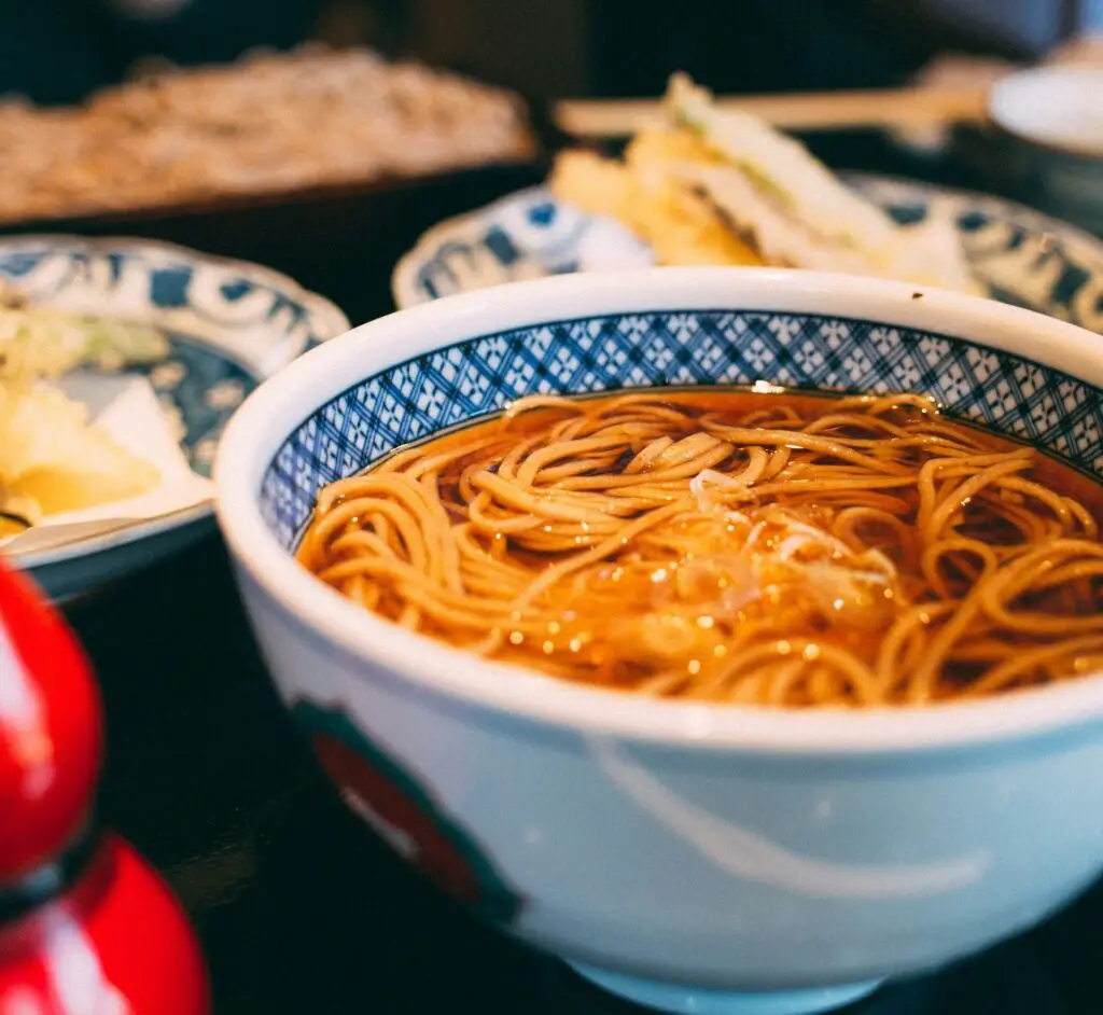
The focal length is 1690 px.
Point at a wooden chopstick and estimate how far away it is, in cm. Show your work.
Position in the image: (793, 111)
Endpoints: (552, 114), (985, 105)
Size in the image = √((985 - 552)² + (114 - 105)²) = 433 px
True size ≈ 16.0 cm
Depth = focal length · true size / size in the image = 1690 · 16.0 / 433 = 62.4 cm
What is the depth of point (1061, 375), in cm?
33.4
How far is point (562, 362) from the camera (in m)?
0.356
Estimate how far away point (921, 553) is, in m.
0.339
